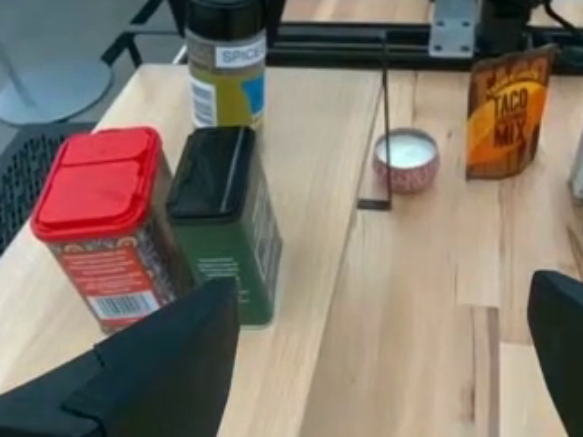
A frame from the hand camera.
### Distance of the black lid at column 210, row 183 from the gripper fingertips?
Distance is 153 millimetres.

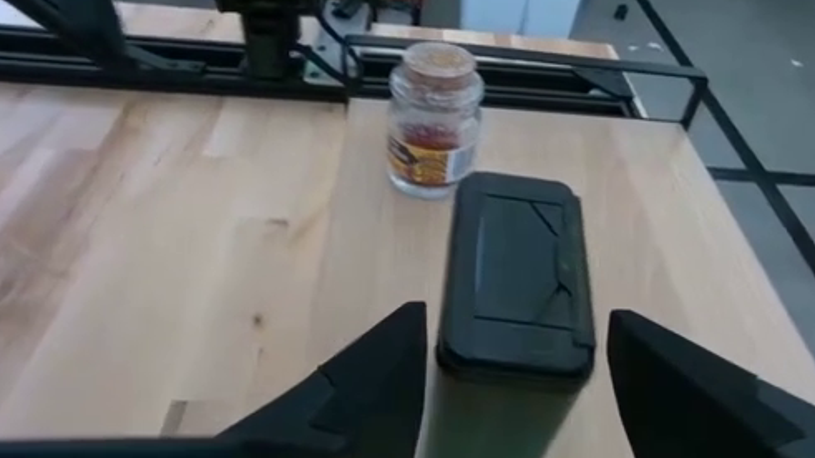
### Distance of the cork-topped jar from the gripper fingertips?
Distance is 137 millimetres.

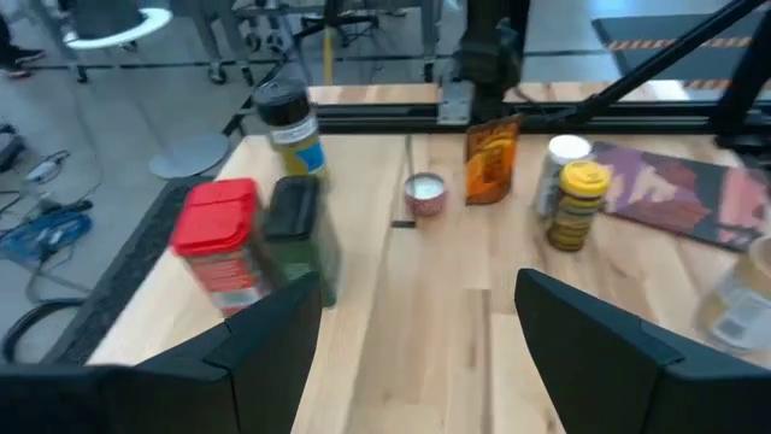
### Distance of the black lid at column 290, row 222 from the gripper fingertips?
Distance is 150 millimetres.

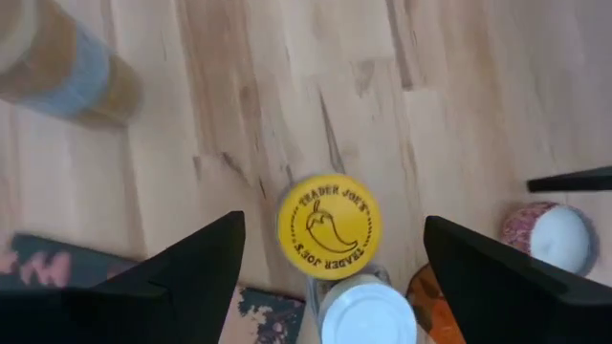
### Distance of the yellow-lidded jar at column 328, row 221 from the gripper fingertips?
Distance is 30 millimetres.

